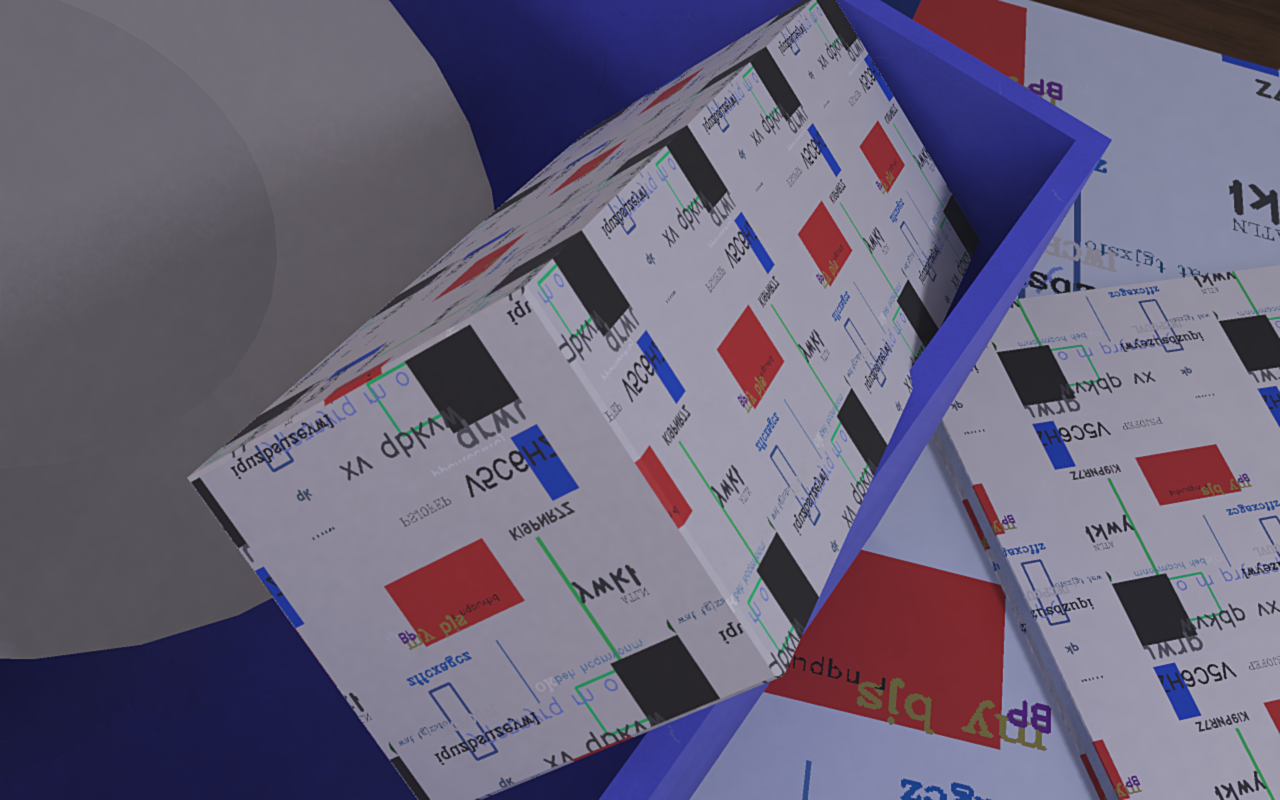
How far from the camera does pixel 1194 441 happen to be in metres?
0.60

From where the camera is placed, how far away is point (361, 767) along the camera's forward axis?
486 millimetres

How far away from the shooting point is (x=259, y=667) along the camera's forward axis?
49.5 centimetres

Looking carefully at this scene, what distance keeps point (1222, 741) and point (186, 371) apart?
312 millimetres

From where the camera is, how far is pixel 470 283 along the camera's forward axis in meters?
0.32

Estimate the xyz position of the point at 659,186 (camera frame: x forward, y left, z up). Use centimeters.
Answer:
(32.2, -0.3, 3.6)

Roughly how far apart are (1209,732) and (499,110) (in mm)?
265

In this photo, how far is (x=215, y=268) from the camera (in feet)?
1.37

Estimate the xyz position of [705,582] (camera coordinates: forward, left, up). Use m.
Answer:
(0.282, -0.010, -0.027)

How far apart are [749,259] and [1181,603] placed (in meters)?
0.28

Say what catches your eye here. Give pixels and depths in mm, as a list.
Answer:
- box (611, 420): 276 mm

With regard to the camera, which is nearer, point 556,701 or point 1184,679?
point 556,701

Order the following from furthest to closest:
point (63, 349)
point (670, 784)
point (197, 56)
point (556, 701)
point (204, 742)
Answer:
point (204, 742) > point (197, 56) > point (63, 349) > point (670, 784) > point (556, 701)

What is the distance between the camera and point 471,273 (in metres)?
0.33

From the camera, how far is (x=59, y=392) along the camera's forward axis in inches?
15.21

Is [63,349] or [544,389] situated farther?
[63,349]

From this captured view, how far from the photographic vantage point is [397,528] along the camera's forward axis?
0.29 m

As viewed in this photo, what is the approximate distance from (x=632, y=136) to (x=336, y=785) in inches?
7.60
